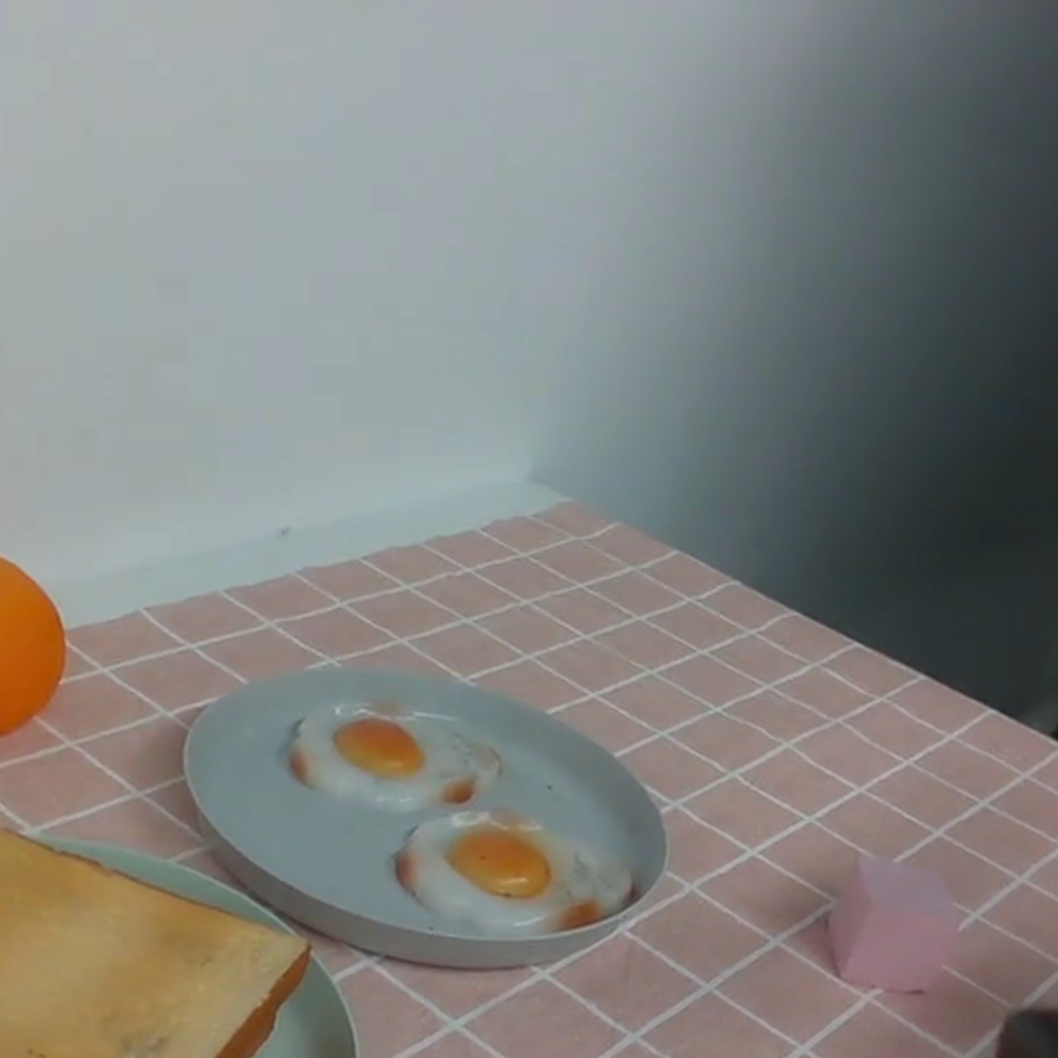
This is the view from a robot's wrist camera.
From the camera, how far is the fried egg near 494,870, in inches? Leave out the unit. 24.3
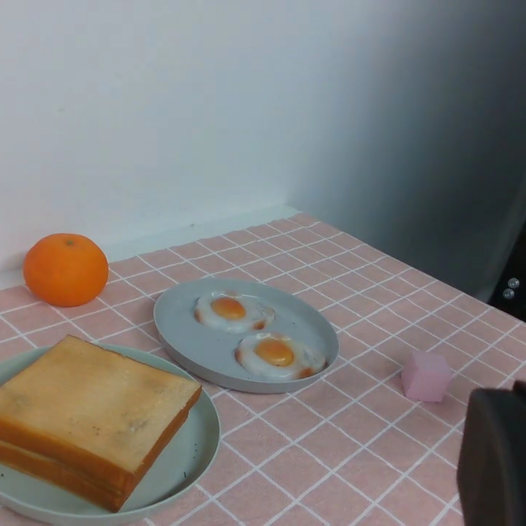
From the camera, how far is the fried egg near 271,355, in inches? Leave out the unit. 24.4
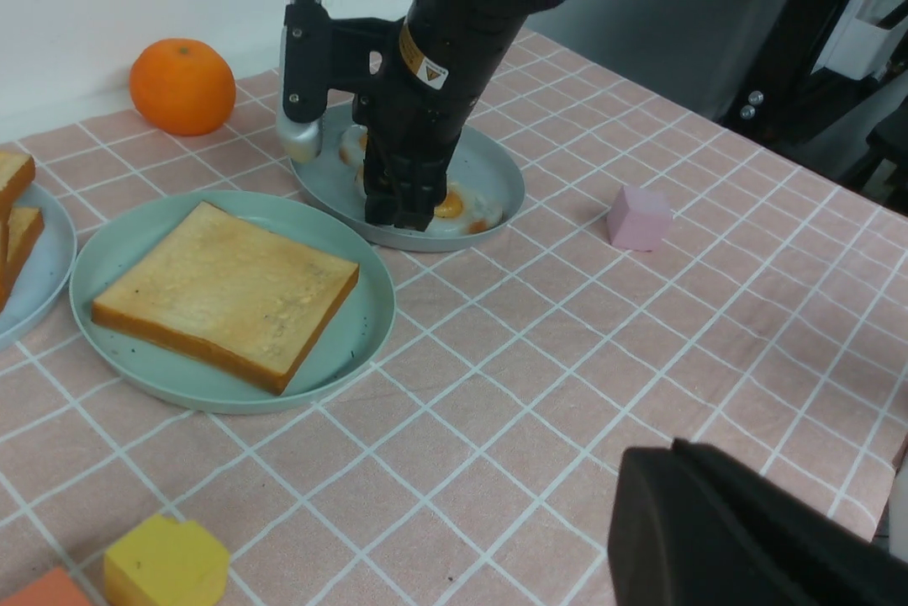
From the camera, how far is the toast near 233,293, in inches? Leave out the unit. 17.4
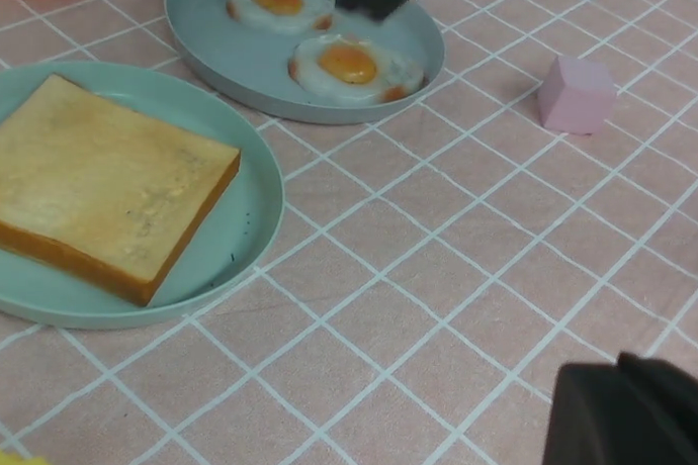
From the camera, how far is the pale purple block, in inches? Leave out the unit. 22.5
